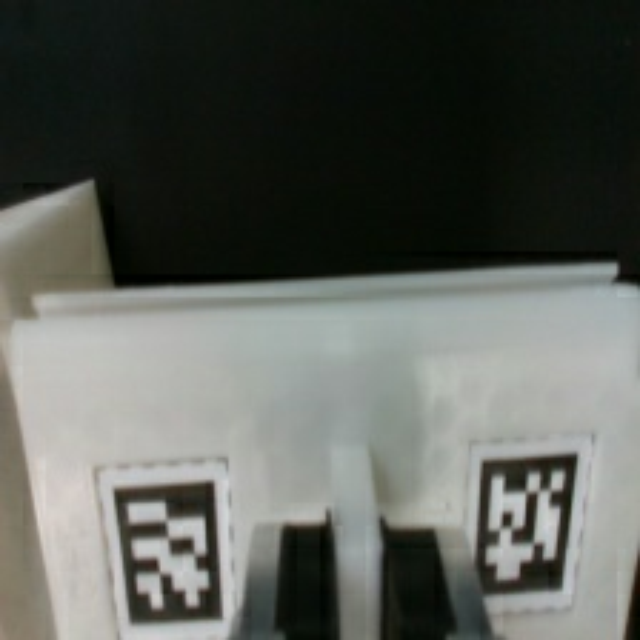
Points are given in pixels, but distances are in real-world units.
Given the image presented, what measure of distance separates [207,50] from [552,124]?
10.2cm

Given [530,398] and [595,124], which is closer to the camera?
[530,398]

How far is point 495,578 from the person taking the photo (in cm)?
12.1

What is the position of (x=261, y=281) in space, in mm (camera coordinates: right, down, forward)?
(-20, -6, 142)

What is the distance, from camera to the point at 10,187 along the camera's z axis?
13.6 centimetres

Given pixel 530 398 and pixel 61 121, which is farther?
pixel 61 121

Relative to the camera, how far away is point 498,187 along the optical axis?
138 millimetres

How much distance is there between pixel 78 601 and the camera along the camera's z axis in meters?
0.117

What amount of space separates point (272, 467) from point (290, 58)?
66mm

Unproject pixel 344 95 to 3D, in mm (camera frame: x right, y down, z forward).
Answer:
(6, -36, 132)

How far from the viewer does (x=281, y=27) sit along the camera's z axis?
5.07 inches

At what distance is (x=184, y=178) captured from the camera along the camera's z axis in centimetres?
13.7

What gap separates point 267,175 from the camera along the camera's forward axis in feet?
0.448

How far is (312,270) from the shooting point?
0.142 meters

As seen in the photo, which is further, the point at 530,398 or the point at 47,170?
the point at 47,170

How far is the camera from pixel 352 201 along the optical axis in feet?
0.454

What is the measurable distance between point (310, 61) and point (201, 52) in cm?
3.1

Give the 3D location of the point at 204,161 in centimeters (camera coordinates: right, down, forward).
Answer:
(-3.6, -2.6, 13.6)

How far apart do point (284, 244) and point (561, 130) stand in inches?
3.36

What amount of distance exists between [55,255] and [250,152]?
5.3 cm
